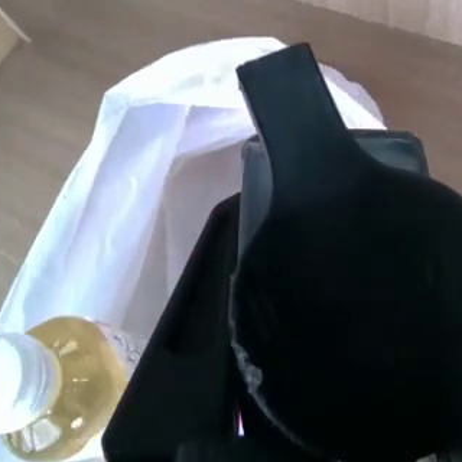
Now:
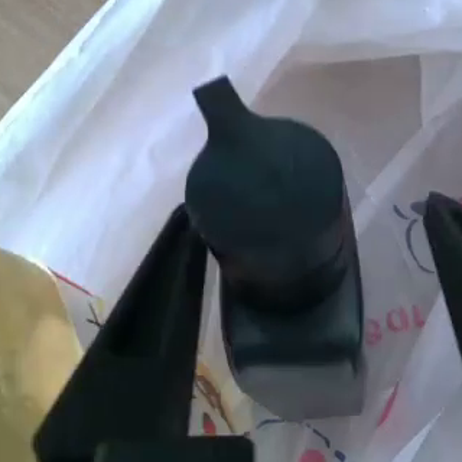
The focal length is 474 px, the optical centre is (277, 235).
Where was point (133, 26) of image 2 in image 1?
[88, 181]
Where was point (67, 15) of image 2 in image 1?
[44, 158]
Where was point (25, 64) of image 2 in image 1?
[26, 196]
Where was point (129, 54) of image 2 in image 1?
[89, 194]
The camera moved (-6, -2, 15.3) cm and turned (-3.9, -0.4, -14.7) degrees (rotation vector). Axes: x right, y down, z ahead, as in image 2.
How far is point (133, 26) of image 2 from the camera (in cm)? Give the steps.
In image 1: (88, 181)
Lens distortion: small
With the camera's turn undone = (88, 181) rotated by (3.9, 0.4, 14.7) degrees = (113, 102)
Shift in y = 102 - 26 = 76 px
Pixels from centre = 102 - 235 = -133 px
Depth = (focal length · move down - pixels from centre · move ahead) / shift = (474 · (-2) - (-133) · 15.3) / 76 = (-948 - (-2034.9)) / 76 = 1086.9 / 76 = 14.3 cm
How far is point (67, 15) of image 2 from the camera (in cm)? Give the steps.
In image 1: (44, 158)
Lens distortion: small
With the camera's turn undone = (44, 158) rotated by (3.9, 0.4, 14.7) degrees = (76, 68)
Shift in y = 68 - 15 = 53 px
Pixels from centre = 68 - 235 = -167 px
Depth = (focal length · move down - pixels from centre · move ahead) / shift = (474 · (-2) - (-167) · 15.3) / 53 = (-948 - (-2555.1)) / 53 = 1607.1 / 53 = 30.3 cm
